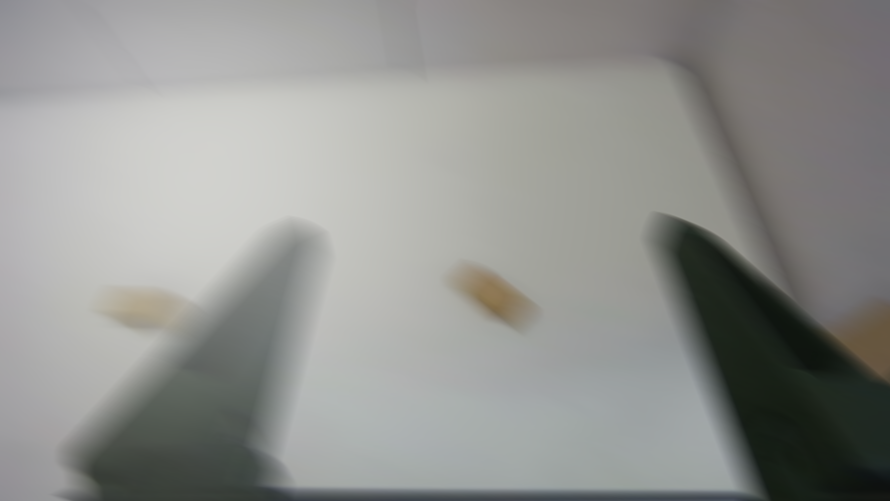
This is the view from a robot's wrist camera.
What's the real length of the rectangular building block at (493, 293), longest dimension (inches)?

2.5 inches.

